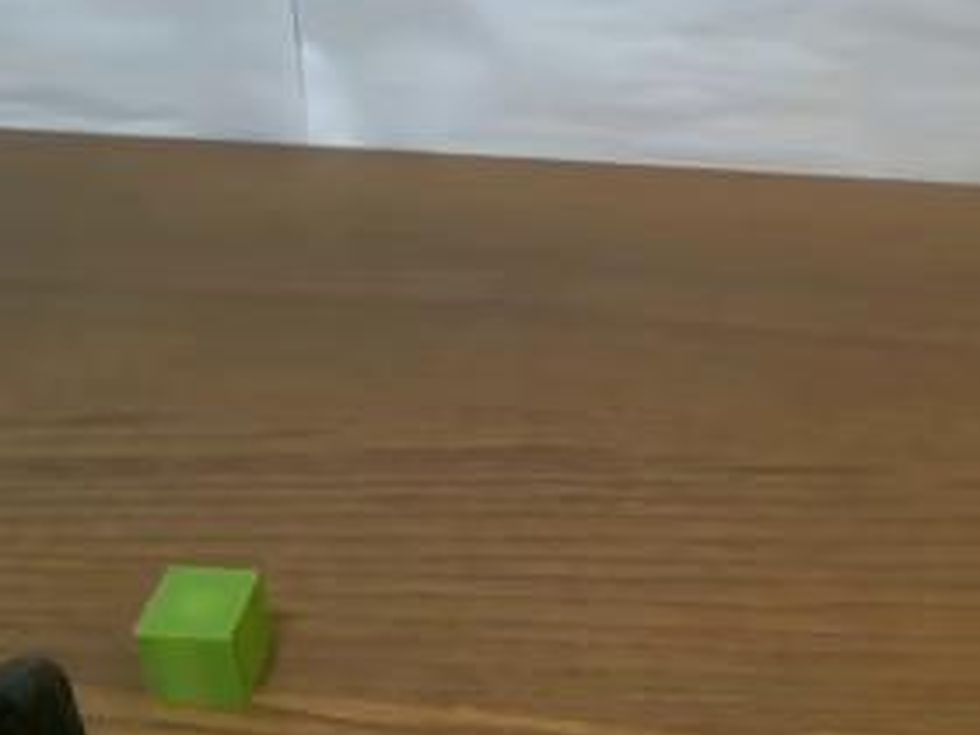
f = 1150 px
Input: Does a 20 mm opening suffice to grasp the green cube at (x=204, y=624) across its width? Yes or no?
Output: no
